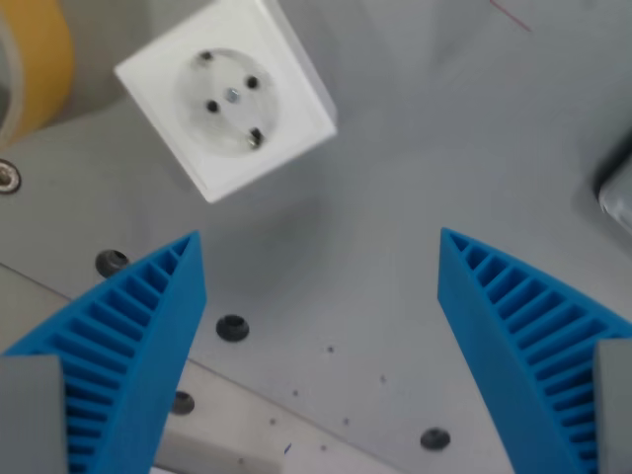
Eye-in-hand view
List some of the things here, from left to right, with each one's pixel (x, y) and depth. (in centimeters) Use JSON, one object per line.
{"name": "metal screw", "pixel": [10, 177], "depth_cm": 28.8}
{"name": "yellow tape roll", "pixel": [36, 39], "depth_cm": 22.8}
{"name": "metal screw", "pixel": [231, 95], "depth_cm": 24.0}
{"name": "white power socket", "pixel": [232, 91], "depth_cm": 23.9}

